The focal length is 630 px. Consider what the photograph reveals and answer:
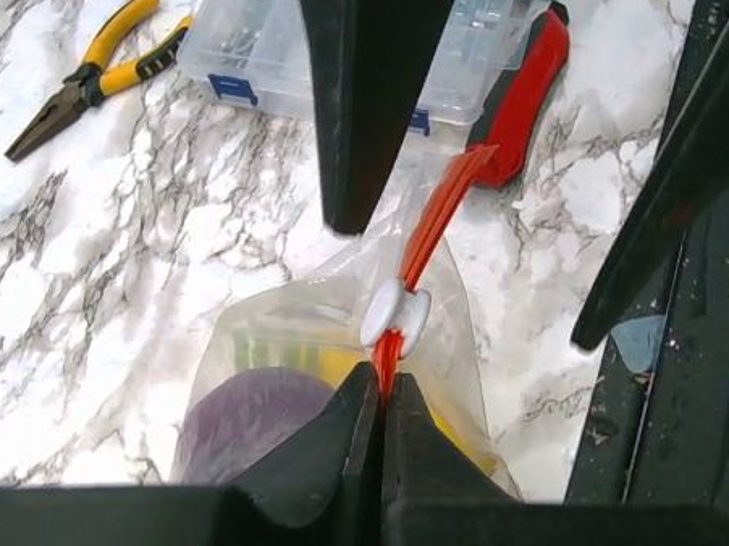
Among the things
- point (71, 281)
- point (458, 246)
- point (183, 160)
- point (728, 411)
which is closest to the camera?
point (728, 411)

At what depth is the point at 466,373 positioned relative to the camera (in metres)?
0.351

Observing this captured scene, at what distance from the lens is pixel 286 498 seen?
0.244ft

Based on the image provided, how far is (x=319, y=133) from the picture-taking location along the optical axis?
0.381 ft

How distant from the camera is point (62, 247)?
42.8cm

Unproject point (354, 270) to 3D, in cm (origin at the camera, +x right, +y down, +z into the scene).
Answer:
(-0.5, -0.1, 38.7)

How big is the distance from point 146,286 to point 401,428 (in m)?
0.337

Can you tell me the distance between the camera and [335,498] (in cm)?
7.5

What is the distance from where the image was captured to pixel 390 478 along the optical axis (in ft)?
0.272

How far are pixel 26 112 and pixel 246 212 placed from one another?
19.7 centimetres

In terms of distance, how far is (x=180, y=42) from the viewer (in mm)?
474

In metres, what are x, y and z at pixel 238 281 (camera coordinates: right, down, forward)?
(-0.078, 0.006, 0.398)

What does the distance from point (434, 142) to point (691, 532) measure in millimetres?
401

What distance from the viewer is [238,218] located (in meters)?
0.418

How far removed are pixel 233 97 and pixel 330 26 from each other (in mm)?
343

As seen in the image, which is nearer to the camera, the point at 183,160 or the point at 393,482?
the point at 393,482

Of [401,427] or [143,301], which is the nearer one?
[401,427]

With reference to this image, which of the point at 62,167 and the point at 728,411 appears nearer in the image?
the point at 728,411

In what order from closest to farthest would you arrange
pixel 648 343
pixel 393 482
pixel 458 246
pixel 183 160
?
1. pixel 393 482
2. pixel 648 343
3. pixel 458 246
4. pixel 183 160

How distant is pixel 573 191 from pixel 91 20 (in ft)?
1.277

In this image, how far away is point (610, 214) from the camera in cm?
38.1

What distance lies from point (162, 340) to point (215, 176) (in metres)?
0.116

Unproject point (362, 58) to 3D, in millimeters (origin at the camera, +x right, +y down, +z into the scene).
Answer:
(0, -34, 104)
